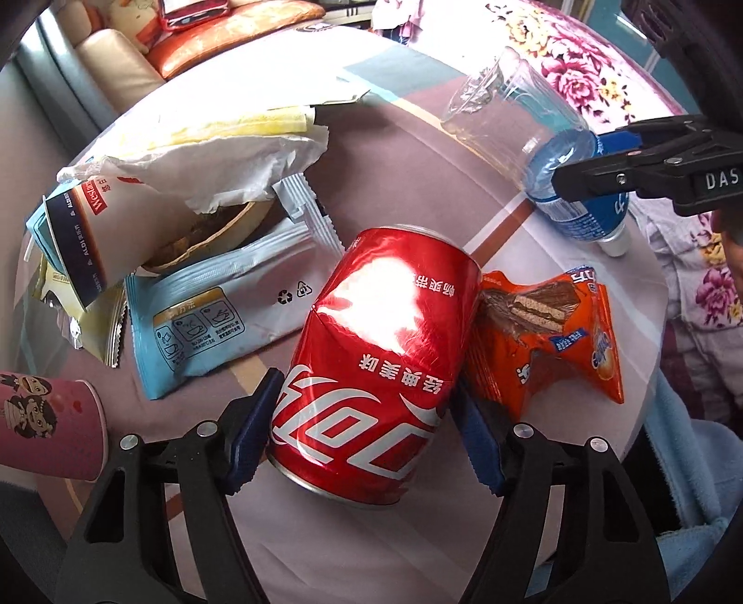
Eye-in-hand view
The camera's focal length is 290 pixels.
Query: Determine whether the dented red Coca-Cola can at (371, 352) is wider than 8 cm. Write 1 for yes and 0 for no.
Result: 0
Query: depth from camera for the dented red Coca-Cola can at (371, 352)
No need to be exact.
Result: About 9 cm from the camera.
